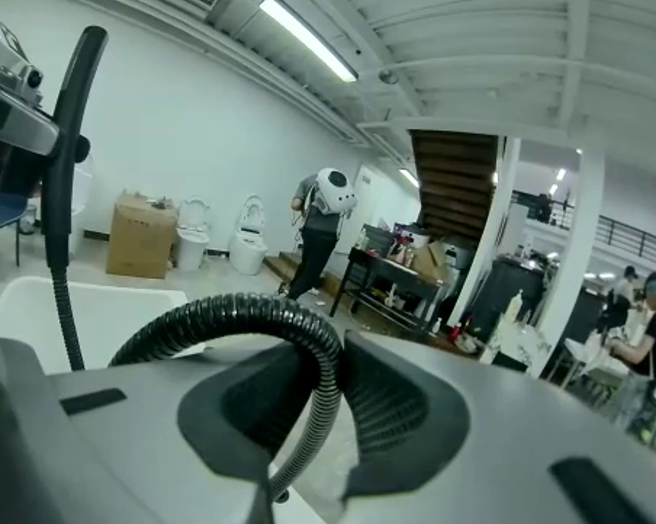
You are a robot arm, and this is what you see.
[request] how far away is the spot at pixel (137, 141) from the camera in this shot
A rough figure will do.
[reply] About 1.7 meters.
[request] So how far away from us is the spot at pixel (193, 141) in this picture? A rough figure will do.
[reply] About 2.1 meters.
[request] Which is nearest the camera out of the spot at pixel (389, 48) and the spot at pixel (354, 118)?
[reply] The spot at pixel (389, 48).
[request] Quick check: how far is the spot at pixel (137, 141) from the spot at pixel (533, 219)? A rough figure will do.
[reply] About 8.9 meters.
[request] The spot at pixel (533, 219) — depth? A rough figure will do.
[reply] About 5.0 meters.
[request] How far away does the spot at pixel (275, 263) sit from the point where this was shot? A rough figure will do.
[reply] About 3.3 meters.
